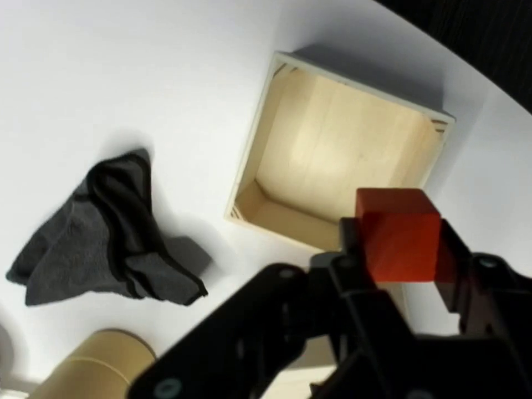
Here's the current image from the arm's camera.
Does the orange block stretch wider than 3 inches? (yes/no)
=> no
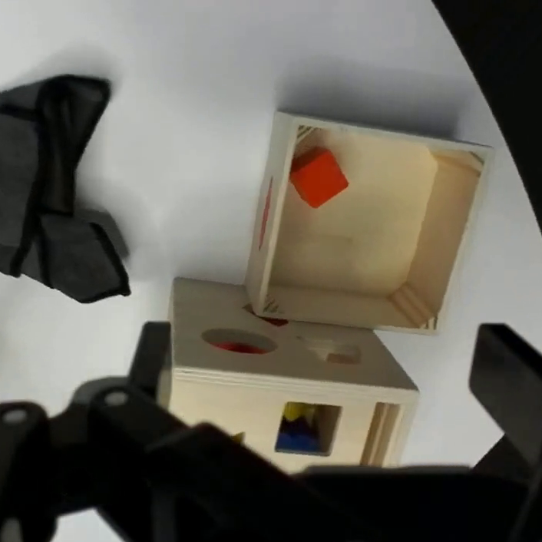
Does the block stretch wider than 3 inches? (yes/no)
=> no
